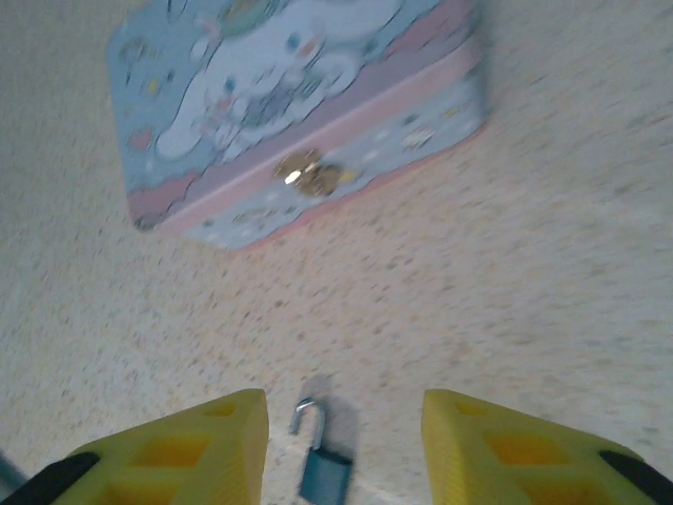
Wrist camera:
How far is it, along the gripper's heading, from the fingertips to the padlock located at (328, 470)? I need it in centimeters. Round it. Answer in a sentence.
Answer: Depth-wise, along the approach, the padlock located at (328, 470) lies in front of the fingers by 7 cm.
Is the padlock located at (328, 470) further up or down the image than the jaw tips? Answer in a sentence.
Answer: The padlock located at (328, 470) is further down in the image.
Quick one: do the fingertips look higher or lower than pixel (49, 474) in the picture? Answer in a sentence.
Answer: In the picture, the fingertips appear higher than pixel (49, 474).
